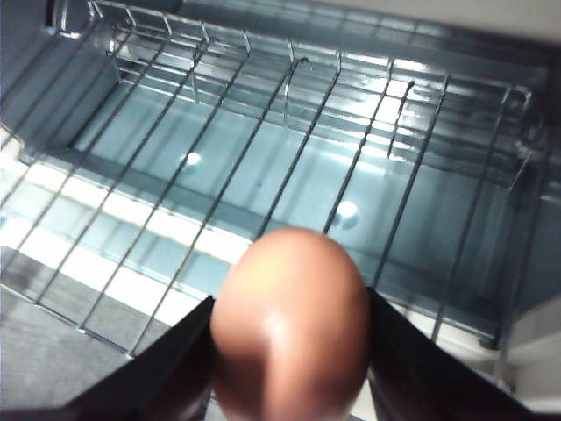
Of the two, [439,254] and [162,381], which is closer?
[162,381]

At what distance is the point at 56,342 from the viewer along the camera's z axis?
225 mm

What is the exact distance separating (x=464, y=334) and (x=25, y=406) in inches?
9.00

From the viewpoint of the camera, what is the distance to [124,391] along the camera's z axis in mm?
72

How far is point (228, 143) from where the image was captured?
0.26 metres

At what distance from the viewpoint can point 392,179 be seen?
234 millimetres

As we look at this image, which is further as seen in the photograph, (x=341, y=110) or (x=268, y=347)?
(x=341, y=110)

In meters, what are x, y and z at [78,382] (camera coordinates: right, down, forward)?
(-0.112, 0.093, 0.213)

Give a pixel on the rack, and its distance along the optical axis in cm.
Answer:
(218, 157), 25.5 cm

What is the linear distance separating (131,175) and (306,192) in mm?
112

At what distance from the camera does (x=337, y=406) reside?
88 mm

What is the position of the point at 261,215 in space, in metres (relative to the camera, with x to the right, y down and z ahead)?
(-0.015, 0.004, 0.232)

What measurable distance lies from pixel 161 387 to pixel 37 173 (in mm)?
211

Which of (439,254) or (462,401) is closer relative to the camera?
(462,401)

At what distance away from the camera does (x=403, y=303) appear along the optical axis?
0.20 meters

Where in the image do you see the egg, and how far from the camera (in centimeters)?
(289, 324), 8.8 centimeters

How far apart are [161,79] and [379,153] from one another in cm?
16.1

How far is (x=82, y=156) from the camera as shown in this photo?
0.814 ft

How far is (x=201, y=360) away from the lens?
3.79 inches
